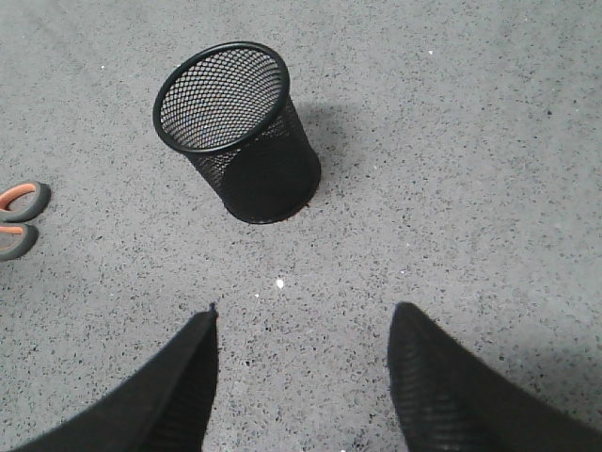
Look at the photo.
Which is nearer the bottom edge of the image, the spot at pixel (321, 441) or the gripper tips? the spot at pixel (321, 441)
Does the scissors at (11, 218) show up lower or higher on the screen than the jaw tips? higher
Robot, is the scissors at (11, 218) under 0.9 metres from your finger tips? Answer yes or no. yes
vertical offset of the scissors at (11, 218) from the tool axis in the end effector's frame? down: 0.077 metres
